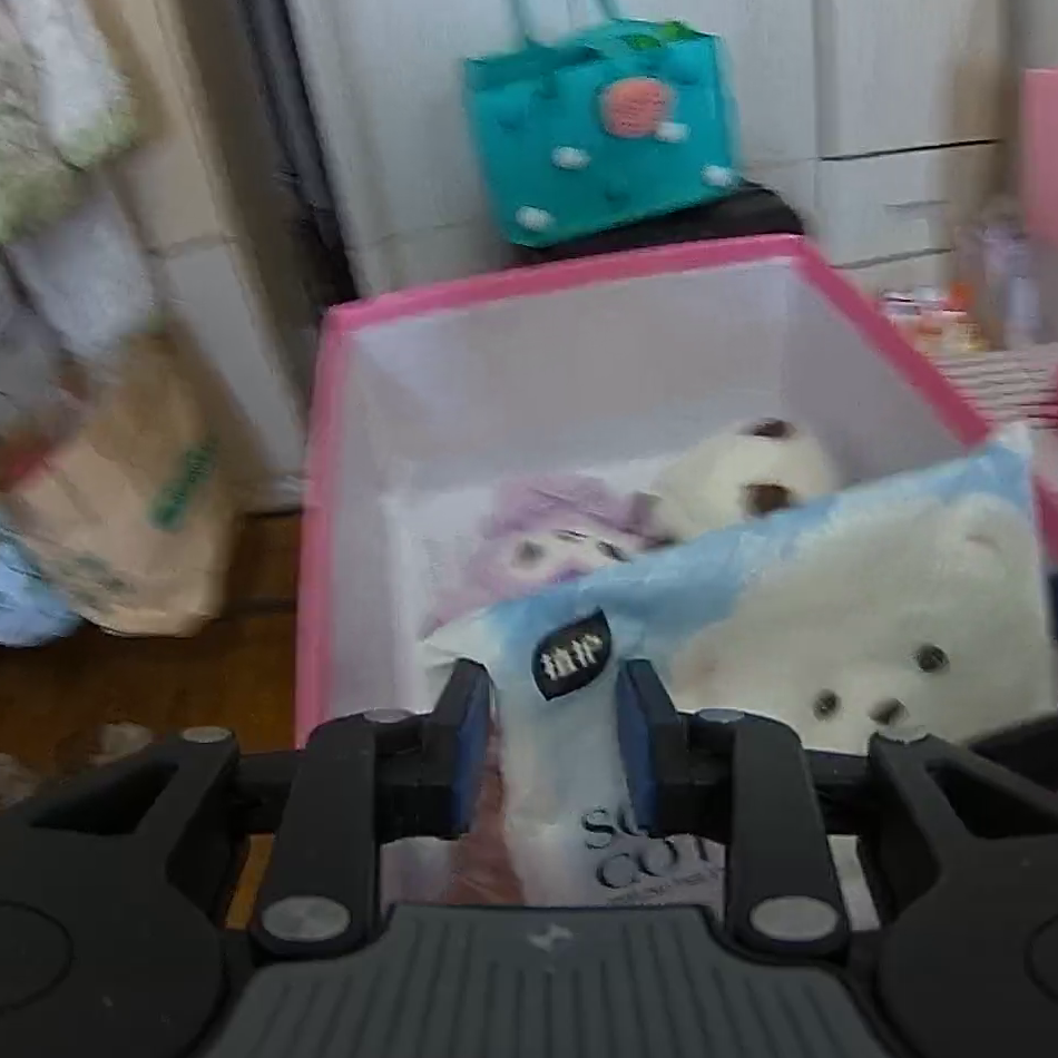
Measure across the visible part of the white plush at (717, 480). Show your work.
Actual span ≈ 6.8 cm
Edge pixels: (654, 501), (823, 447)
Span in the image = sqrt((823 - 654)^2 + (501 - 447)^2) = 177 px
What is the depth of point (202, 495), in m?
1.097
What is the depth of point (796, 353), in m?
0.361
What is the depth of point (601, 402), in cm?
38.0
